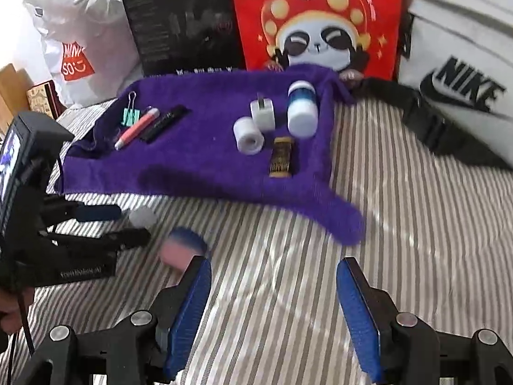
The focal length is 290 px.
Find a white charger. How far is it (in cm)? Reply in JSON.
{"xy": [261, 108], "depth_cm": 32.6}
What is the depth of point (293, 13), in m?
0.335
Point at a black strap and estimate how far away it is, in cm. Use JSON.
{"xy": [432, 128], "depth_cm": 28.4}
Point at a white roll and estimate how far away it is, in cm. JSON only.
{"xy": [248, 136], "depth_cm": 30.2}
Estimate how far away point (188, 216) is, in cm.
27.5
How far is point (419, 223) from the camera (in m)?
0.238
